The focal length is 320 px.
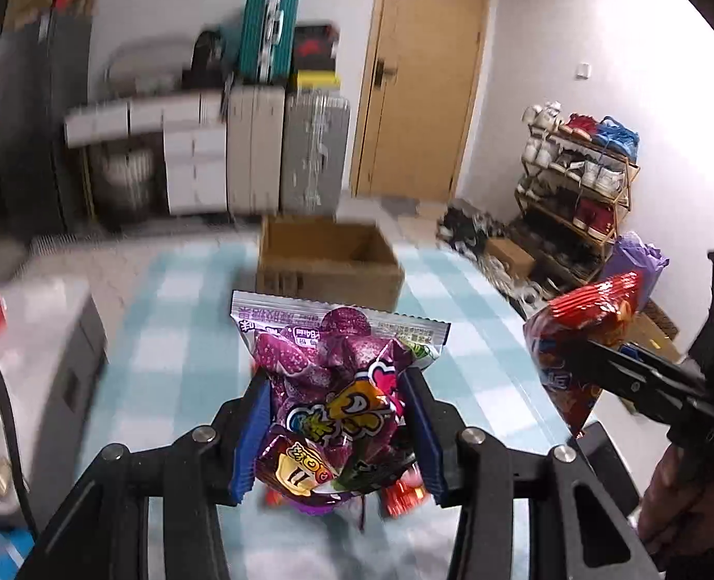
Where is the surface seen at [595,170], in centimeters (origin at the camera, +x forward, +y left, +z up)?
(150.6, -153.3, 75.5)

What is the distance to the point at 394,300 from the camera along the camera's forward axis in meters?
0.59

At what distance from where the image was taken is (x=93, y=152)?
148.3 cm

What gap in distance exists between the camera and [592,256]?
69.25 inches

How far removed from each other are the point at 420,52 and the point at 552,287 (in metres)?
2.30

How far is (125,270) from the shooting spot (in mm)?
1499

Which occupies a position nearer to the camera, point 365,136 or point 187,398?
point 187,398

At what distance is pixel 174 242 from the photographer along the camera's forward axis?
1.84 metres

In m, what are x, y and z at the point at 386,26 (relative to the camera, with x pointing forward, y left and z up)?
(2.070, -0.298, 2.288)

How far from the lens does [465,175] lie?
3209mm

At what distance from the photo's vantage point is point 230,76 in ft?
5.22

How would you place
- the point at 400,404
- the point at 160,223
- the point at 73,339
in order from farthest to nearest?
the point at 160,223 → the point at 73,339 → the point at 400,404

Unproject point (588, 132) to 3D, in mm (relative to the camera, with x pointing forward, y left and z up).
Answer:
(1549, -1590, 1066)

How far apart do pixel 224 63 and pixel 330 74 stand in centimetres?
76.5

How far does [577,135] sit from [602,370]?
2261mm

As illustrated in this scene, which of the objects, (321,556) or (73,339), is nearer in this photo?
(321,556)

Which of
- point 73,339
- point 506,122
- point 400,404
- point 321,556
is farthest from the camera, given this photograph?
point 506,122

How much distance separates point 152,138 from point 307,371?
2.31 m

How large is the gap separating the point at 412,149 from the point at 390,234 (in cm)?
108.8

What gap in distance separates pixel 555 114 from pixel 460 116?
1195 millimetres

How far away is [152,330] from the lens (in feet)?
1.55

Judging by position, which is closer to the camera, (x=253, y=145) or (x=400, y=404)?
(x=400, y=404)

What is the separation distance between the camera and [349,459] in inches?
4.05
